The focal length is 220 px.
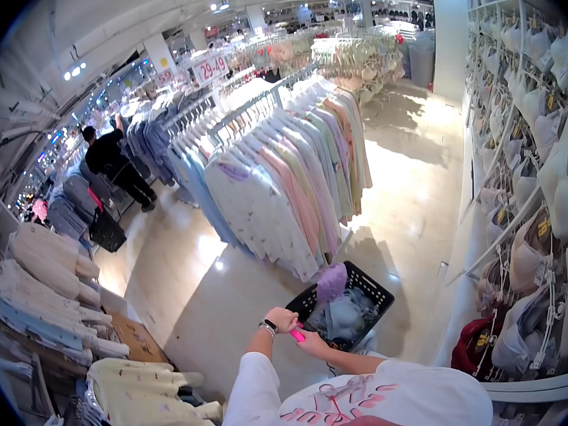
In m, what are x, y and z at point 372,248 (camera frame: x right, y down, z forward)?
(0.694, 0.277, 1.607)

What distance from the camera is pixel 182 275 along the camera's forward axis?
6.210ft

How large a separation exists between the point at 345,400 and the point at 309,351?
287mm

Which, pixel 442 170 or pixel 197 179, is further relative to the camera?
pixel 442 170

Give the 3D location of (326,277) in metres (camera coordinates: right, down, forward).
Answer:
(0.220, 0.333, 1.081)

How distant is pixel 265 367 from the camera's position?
38.9cm

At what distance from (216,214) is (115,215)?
8.690 ft

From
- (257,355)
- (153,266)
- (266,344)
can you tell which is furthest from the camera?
(153,266)

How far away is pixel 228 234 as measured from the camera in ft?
4.013

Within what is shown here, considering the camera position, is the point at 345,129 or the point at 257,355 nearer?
the point at 257,355

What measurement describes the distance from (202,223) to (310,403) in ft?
6.739

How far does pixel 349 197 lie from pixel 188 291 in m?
1.614

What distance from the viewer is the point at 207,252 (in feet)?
6.335

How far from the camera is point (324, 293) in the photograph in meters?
1.113

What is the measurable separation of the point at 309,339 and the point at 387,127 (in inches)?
107.00

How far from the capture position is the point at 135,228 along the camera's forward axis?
239.9 cm

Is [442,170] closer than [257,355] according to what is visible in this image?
No

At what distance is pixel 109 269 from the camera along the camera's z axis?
79.97 inches

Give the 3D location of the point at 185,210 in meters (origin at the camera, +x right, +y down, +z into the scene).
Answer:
(-1.120, -0.032, 2.308)

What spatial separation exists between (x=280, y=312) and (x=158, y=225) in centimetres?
223.1

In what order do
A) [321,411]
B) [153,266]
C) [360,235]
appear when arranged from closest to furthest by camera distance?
[321,411] < [360,235] < [153,266]

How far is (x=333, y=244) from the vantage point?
110.3cm

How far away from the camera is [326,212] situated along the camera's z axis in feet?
3.180
